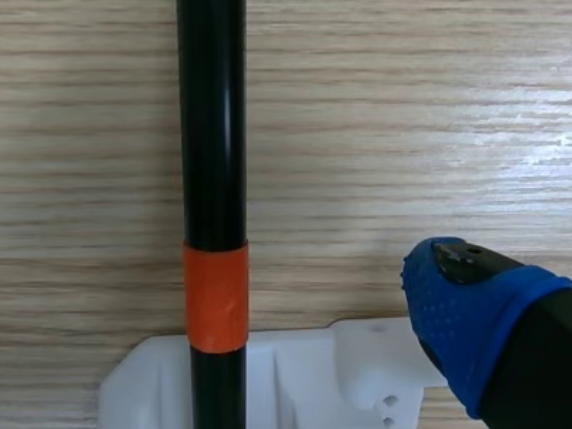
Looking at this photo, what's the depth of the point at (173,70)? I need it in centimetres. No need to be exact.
About 12 centimetres.
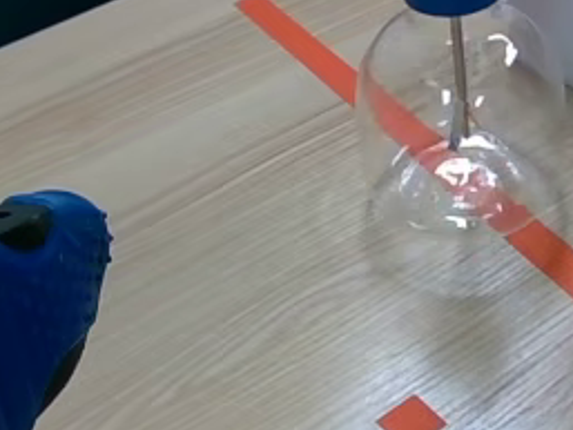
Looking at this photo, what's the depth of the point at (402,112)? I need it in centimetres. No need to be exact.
About 37 centimetres.
